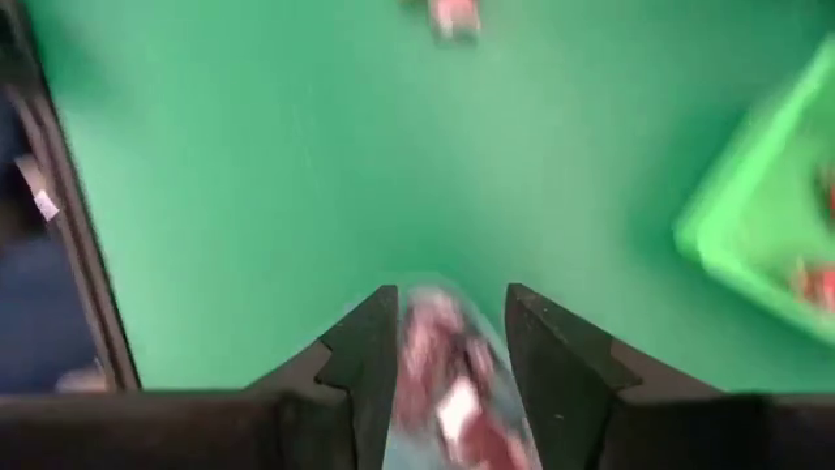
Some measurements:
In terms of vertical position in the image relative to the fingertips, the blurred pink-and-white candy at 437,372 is further down.
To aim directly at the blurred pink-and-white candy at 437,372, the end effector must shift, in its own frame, down.
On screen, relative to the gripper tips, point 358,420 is lower.
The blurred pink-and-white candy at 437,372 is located 152 millimetres from the end effector's fingertips.
